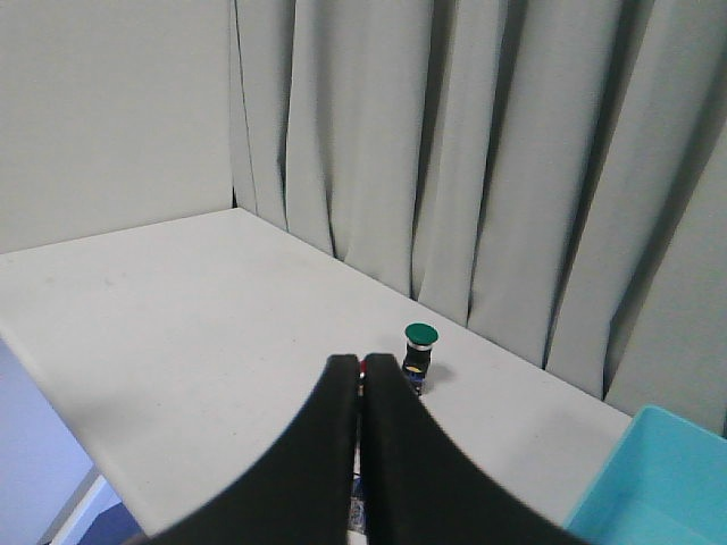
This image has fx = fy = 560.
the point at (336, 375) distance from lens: 10cm.
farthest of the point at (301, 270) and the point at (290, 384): The point at (301, 270).
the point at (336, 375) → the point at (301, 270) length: 82cm.
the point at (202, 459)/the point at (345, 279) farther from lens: The point at (345, 279).
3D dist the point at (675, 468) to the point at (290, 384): 40cm.
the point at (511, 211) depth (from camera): 69cm.
